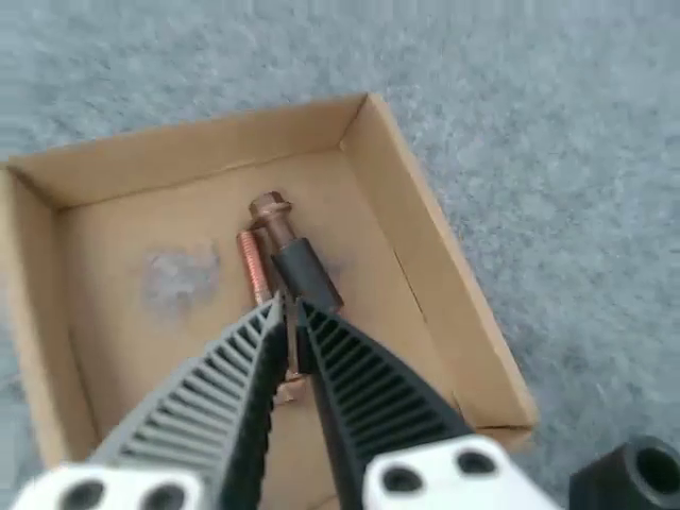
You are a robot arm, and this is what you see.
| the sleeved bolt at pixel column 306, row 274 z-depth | 17.1 centimeters |
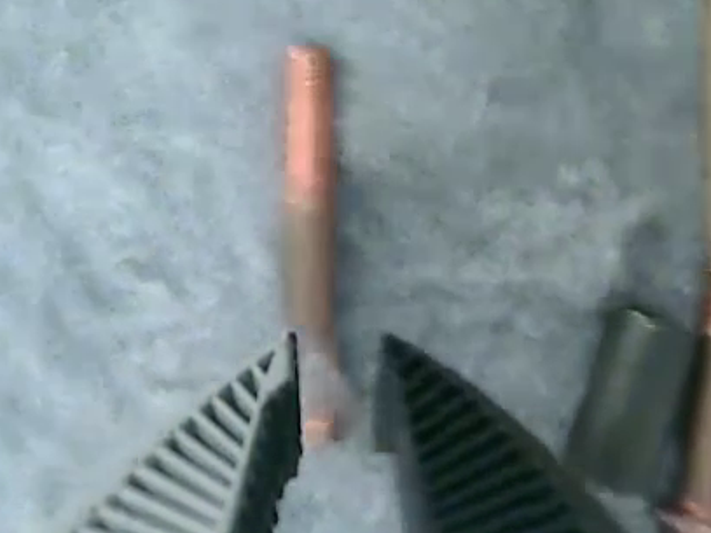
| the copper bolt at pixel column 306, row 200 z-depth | 14.6 centimeters |
